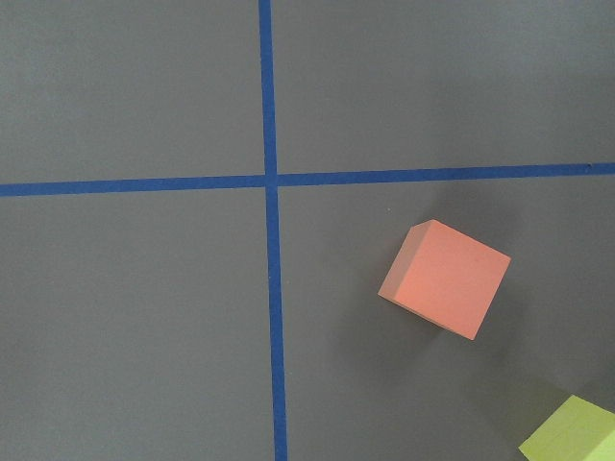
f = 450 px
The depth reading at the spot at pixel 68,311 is 0.356 meters.
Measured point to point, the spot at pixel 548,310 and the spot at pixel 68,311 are 0.387 meters apart.
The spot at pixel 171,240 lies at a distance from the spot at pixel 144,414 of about 0.139 meters.
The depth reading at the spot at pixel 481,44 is 0.377 meters.
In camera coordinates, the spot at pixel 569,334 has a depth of 0.362 meters.
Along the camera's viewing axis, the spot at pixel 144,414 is 0.351 meters out.
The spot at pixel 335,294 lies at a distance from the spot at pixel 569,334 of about 0.193 meters.
